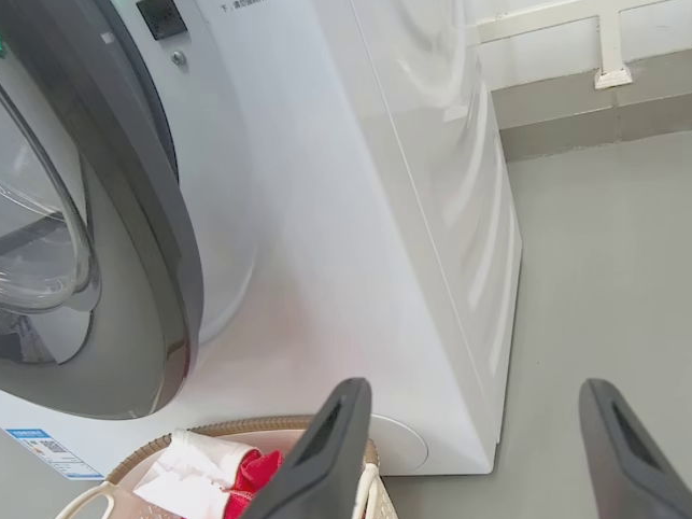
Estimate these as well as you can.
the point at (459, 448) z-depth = 47 cm.
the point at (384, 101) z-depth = 36 cm.
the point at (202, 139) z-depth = 38 cm.
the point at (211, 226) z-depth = 42 cm.
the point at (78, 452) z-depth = 69 cm.
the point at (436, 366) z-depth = 42 cm.
